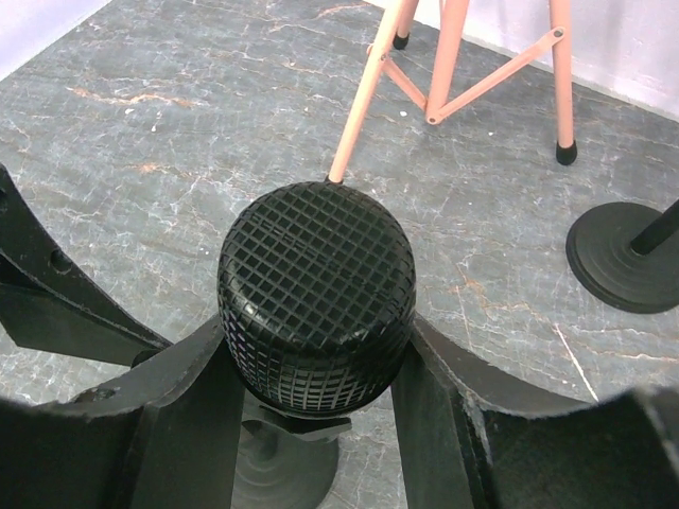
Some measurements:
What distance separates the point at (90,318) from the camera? 164 millimetres
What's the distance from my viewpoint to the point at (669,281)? 403 millimetres
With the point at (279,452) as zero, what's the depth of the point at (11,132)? 185 millimetres
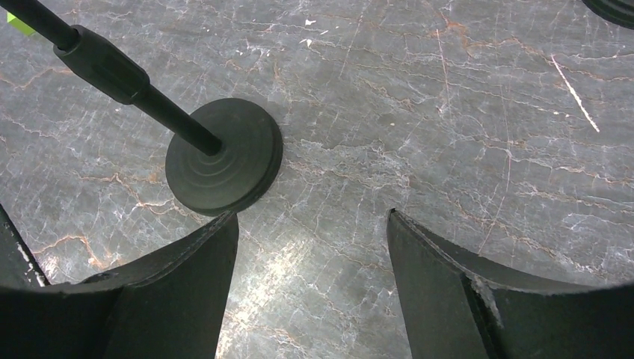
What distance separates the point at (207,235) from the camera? 110 millimetres
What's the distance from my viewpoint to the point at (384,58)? 282 millimetres
